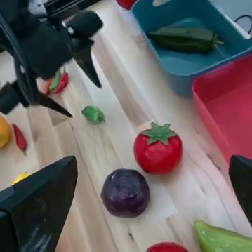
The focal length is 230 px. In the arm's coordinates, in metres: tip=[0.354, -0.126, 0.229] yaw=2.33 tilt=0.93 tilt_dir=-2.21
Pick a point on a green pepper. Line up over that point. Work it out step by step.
Green pepper: at (184, 37)
Going straight down, the gripper lands at: (179, 230)
Gap right in the image ≈ 0.042 m
Gap up in the image ≈ 0.313 m
Image right, in the arm's axes = (cos(yaw), sin(yaw)) = (cos(2.33), sin(2.33)) = (-0.688, 0.725)
Image up, in the arm's axes = (-sin(yaw), cos(yaw)) = (-0.725, -0.688)
Move = gap right × image right + gap up × image up = 0.042 × (-0.688, 0.725) + 0.313 × (-0.725, -0.688) = (-0.256, -0.185) m
New position = tip + move = (0.354, -0.126) + (-0.256, -0.185) = (0.098, -0.311) m
Length of the move = √((-0.256)² + (-0.185)²) = 0.316 m
Lined up to begin with (within 0.02 m)? 0.316 ≥ 0.02, so no
